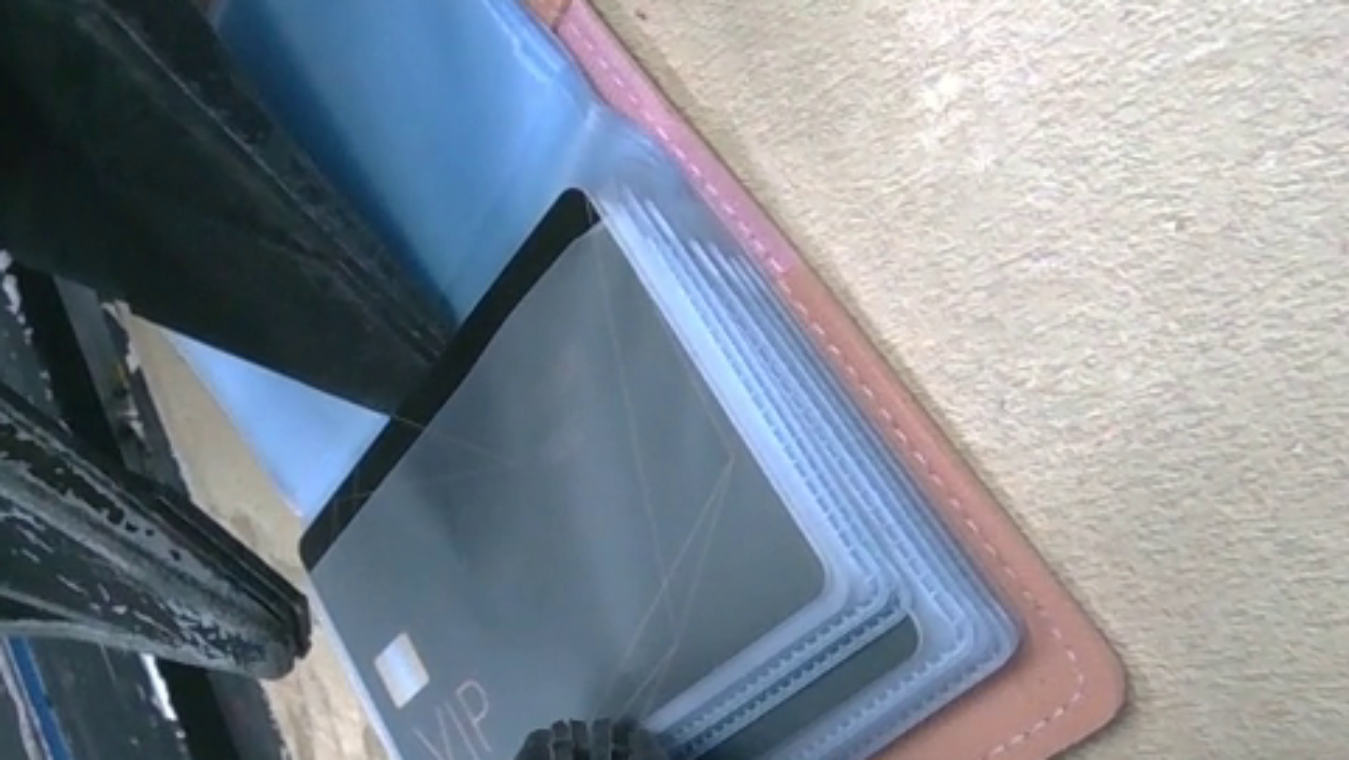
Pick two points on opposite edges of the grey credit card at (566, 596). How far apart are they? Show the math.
Actual size ≈ 5.2 cm
Edges: (427, 387), (645, 713)
Size in the image = √((645 - 427)² + (713 - 387)²) = 392 px
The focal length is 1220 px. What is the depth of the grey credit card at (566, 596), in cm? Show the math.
Depth = focal length · actual size / size in the image = 1220 · 5.2 / 392 = 16.2 cm
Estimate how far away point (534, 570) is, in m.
0.158
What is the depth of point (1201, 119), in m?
0.108
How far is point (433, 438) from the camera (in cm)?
16.6
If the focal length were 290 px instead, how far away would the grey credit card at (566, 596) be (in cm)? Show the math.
Depth = focal length · actual size / size in the image = 290 · 5.2 / 392 = 3.8 cm
